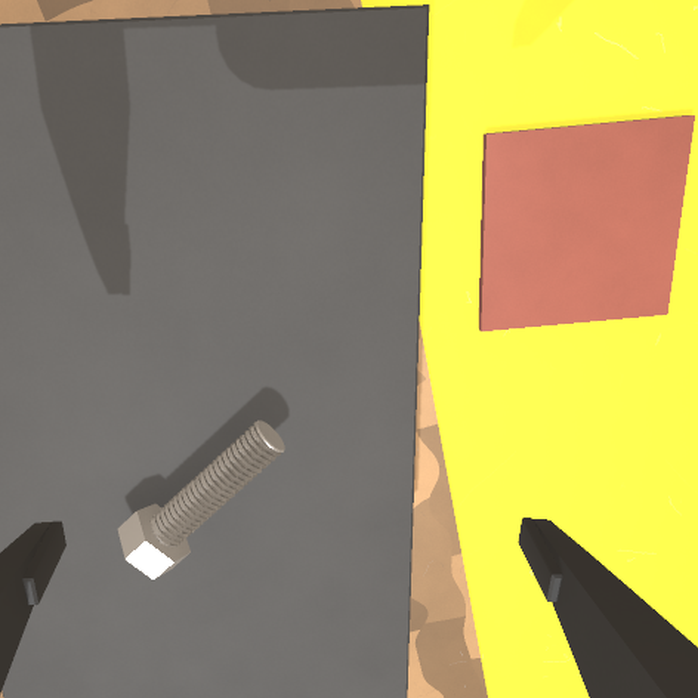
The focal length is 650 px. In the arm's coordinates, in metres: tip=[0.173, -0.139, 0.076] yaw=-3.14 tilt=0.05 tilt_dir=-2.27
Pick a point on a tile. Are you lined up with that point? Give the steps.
Tile: pixel (581, 222)
Going straight down, the gripper lands at: (283, 407)
Gap right in the picture ≈ 0.127 m
Gap up in the picture ≈ 0.037 m
Picture right, in the arm's axes = (cos(yaw), sin(yaw)) = (cos(-3.14), sin(-3.14)) = (-1.000, -0.002)
Picture up, in the arm's axes = (-sin(yaw), cos(yaw)) = (0.002, -1.000)
Move = gap right × picture right + gap up × picture up = 0.127 × (-1.000, -0.002) + 0.037 × (0.002, -1.000) = (-0.127, -0.037) m
Target = tip + move = (0.173, -0.139) + (-0.127, -0.037) = (0.046, -0.176) m
Length of the move = √((-0.127)² + (-0.037)²) = 0.132 m
Lined up (within 0.02 m)? 0.132 ≥ 0.02, so no
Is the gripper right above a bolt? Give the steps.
Bolt: pixel (170, 525)
Going straight down, the gripper lands at: (283, 407)
Gap right in the picture ≈ -0.034 m
Gap up in the picture ≈ -0.032 m
Picture right, in the arm's axes = (cos(yaw), sin(yaw)) = (cos(-3.14), sin(-3.14)) = (-1.000, -0.002)
Picture up, in the arm's axes = (-sin(yaw), cos(yaw)) = (0.002, -1.000)
Move = gap right × picture right + gap up × picture up = -0.034 × (-1.000, -0.002) + (-0.032) × (0.002, -1.000) = (0.034, 0.032) m
Target = tip + move = (0.173, -0.139) + (0.034, 0.032) = (0.207, -0.107) m
Length of the move = √(0.034² + 0.032²) = 0.047 m
Lined up (within 0.02 m)? 0.047 ≥ 0.02, so no
